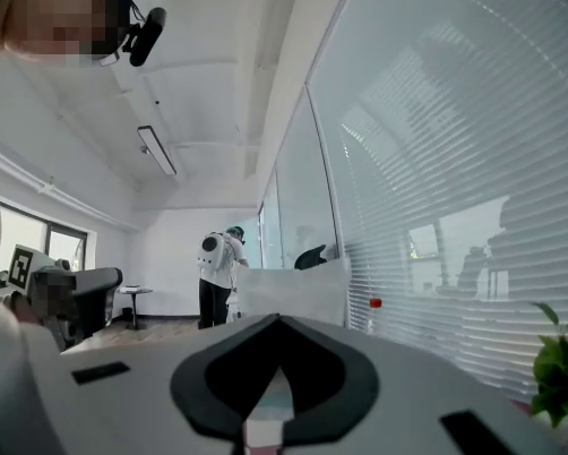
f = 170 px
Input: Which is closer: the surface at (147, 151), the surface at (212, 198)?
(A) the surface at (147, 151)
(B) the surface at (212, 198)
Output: A
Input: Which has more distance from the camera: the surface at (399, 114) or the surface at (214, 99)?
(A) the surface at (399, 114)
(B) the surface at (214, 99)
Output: B
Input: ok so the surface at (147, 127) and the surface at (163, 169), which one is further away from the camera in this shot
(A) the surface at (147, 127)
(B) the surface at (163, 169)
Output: B
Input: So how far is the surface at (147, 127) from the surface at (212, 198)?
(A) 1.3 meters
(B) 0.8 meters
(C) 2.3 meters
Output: C
